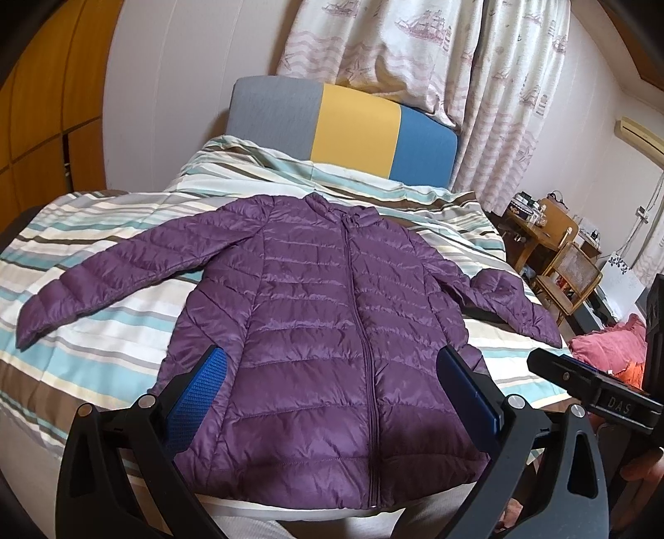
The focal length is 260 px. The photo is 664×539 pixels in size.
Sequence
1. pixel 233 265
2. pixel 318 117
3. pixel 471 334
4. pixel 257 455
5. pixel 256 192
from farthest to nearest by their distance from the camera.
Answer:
1. pixel 318 117
2. pixel 256 192
3. pixel 471 334
4. pixel 233 265
5. pixel 257 455

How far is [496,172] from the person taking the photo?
1.308 metres

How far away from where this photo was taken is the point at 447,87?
1.000 meters

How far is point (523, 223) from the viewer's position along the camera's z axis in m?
1.381

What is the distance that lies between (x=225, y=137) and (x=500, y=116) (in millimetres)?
1481

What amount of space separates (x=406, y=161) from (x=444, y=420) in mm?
1162

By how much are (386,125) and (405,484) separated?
1.240 meters

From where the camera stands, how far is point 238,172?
0.742 meters

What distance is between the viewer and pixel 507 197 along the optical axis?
1.441 m

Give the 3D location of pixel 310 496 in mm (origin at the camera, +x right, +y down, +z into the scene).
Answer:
(-19, 187, 159)

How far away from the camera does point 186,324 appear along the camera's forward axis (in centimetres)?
26.2

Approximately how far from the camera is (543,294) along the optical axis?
1379mm

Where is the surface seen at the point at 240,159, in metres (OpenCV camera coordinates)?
(-0.339, -0.442, 0.833)

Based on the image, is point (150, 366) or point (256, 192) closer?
point (150, 366)

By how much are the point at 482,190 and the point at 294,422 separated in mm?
1678

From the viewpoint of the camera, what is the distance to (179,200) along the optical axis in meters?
0.499

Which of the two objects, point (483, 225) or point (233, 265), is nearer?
point (233, 265)

